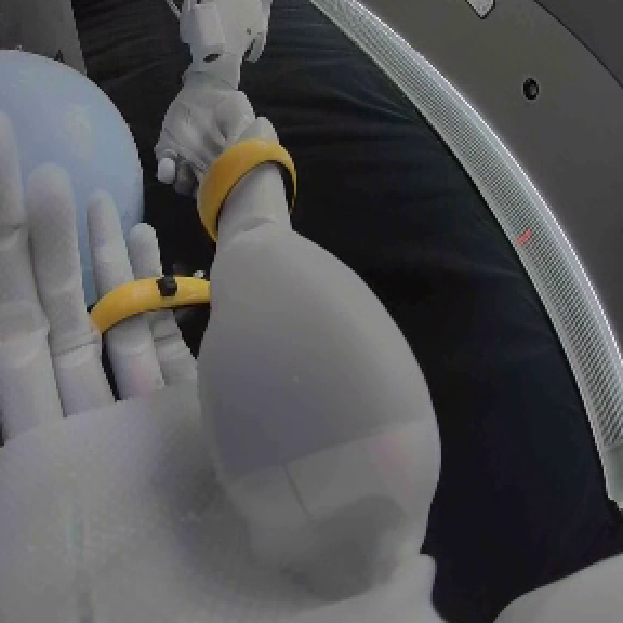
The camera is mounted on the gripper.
farther one between point (310,35) and point (418,59): point (310,35)
point (459,442) distance from viewpoint: 0.90 m
point-to-point distance point (418,59)–point (310,35): 0.77 m
nearer the camera, point (249,70) or point (148,152): point (148,152)
distance from camera to point (336,52): 1.63 m
point (334,115) camera range: 1.32 m
